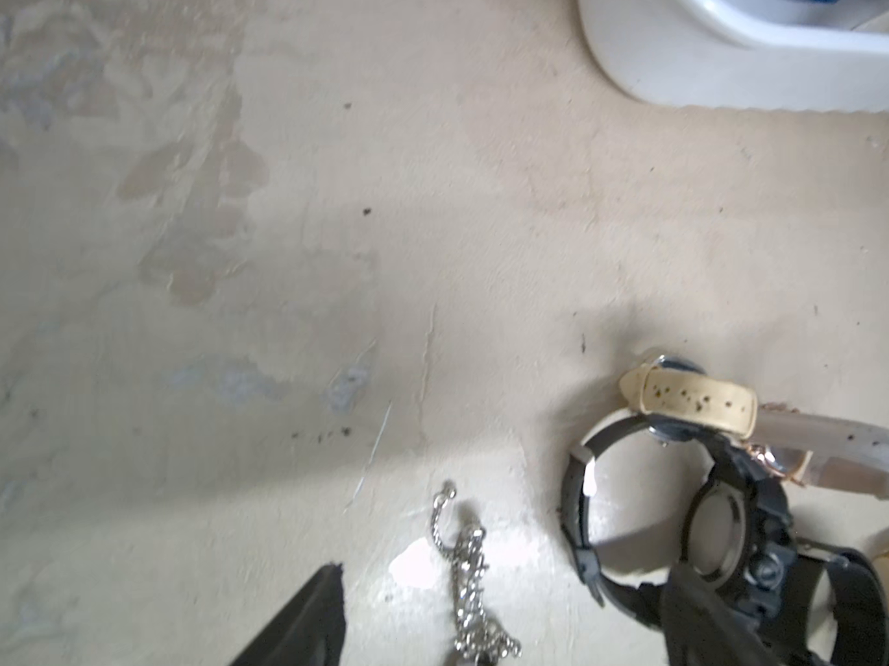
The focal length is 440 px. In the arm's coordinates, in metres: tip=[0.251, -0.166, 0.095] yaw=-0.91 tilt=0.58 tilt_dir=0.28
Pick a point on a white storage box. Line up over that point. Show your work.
White storage box: pixel (693, 37)
Spot straight below the gripper: (460, 487)
Gap right in the picture ≈ 0.065 m
Gap up in the picture ≈ 0.139 m
Picture right, in the arm's axes = (cos(yaw), sin(yaw)) = (cos(-0.91), sin(-0.91)) = (0.614, -0.790)
Picture up, in the arm's axes = (-sin(yaw), cos(yaw)) = (0.790, 0.614)
Move = gap right · picture right + gap up · picture up = 0.065 · (0.614, -0.790) + 0.139 · (0.790, 0.614) = (0.150, 0.034) m
Goal = tip + move = (0.251, -0.166) + (0.150, 0.034) = (0.401, -0.132) m
Length of the move = √(0.150² + 0.034²) = 0.154 m
Lined up before moving (within 0.02 m)? 0.154 ≥ 0.02, so no
